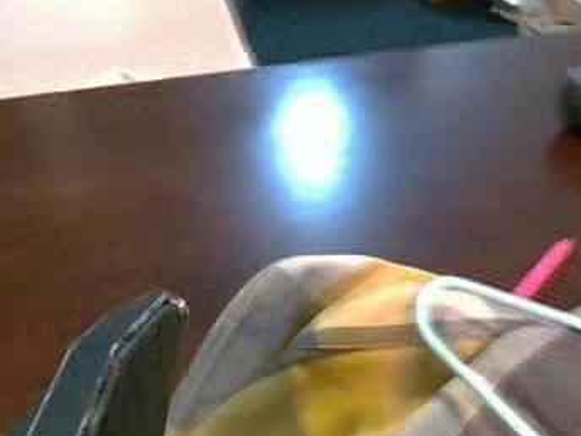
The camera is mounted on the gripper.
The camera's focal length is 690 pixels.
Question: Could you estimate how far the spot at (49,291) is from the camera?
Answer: 38.6 centimeters

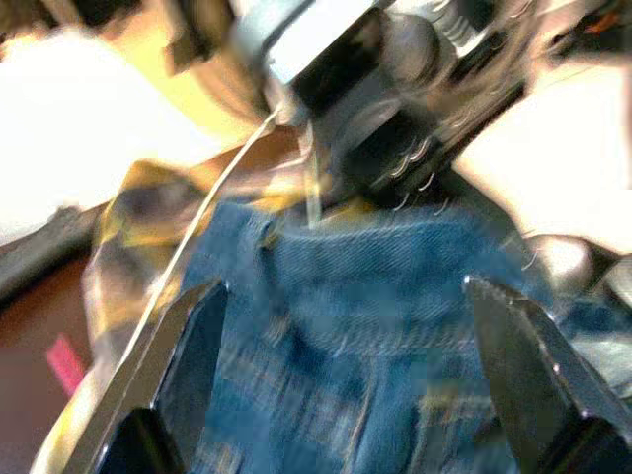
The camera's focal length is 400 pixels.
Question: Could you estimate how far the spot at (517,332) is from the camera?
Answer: 8.4 centimeters

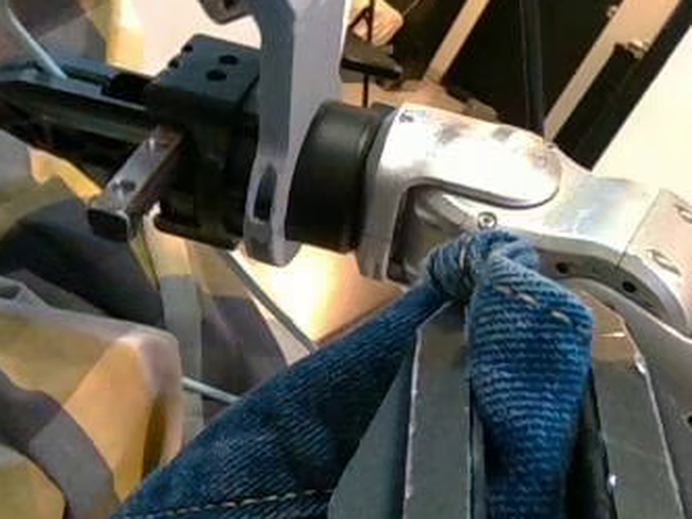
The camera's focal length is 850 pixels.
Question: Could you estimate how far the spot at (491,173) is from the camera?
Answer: 24.4 centimeters

